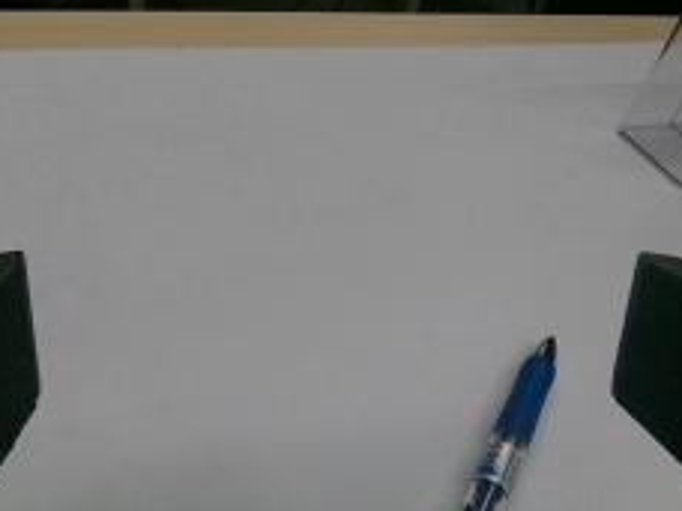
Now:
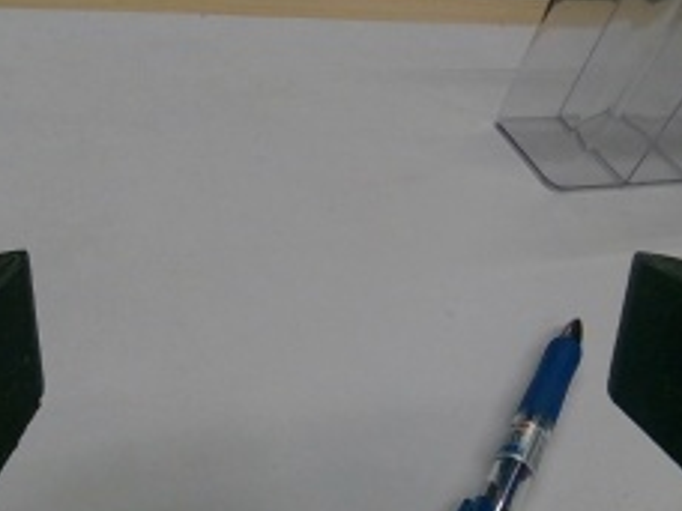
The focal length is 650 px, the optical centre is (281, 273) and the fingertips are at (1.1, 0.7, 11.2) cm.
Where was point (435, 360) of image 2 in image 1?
[412, 383]
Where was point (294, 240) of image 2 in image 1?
[274, 268]
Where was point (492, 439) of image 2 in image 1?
[469, 460]
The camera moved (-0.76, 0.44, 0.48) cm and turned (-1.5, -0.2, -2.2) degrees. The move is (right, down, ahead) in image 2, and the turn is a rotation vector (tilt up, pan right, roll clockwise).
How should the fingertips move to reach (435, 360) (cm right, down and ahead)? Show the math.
Match in image 1: (412, 383)
Lens distortion: small
Corrected for the turn = (412, 383) rotated by (1.5, 0.2, 2.2) degrees = (410, 371)
Shift in x = 410 - 435 = -25 px
Pixels from centre = 410 - 281 = 129 px
Depth = (focal length * move right - pixels from centre * move ahead) / shift = (650 * (-0.76) - 129 * 0.48) / (-25) = (-494 - 61.92) / (-25) = -555.92 / (-25) = 22.2 cm
Right of the camera = (x - centre x) * depth / focal length = (435 - 281) * 22.2 / 650 = 5.3 cm
Down from the camera = (y - centre y) * depth / focal length = (360 - 273) * 22.2 / 650 = 3.0 cm
Offset = (right, down, depth) - fingertips = (5.3, 3.0, 22.2) - (1.1, 0.7, 11.2) = (4.2, 2.3, 11.0) cm
If I closed now, would that point be between the fingertips? no
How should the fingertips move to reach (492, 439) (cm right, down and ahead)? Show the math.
Match in image 1: (469, 460)
Lens distortion: small
Corrected for the turn = (469, 460) rotated by (1.5, 0.2, 2.2) degrees = (463, 449)
Shift in x = 463 - 492 = -29 px
Pixels from centre = 463 - 281 = 182 px
Depth = (focal length * move right - pixels from centre * move ahead) / shift = (650 * (-0.76) - 182 * 0.48) / (-29) = (-494 - 87.36) / (-29) = -581.36 / (-29) = 20.0 cm
Right of the camera = (x - centre x) * depth / focal length = (492 - 281) * 20.0 / 650 = 6.5 cm
Down from the camera = (y - centre y) * depth / focal length = (439 - 273) * 20.0 / 650 = 5.1 cm
Offset = (right, down, depth) - fingertips = (6.5, 5.1, 20.0) - (1.1, 0.7, 11.2) = (5.4, 4.4, 8.8) cm
If I closed now, would that point be between the fingertips? no
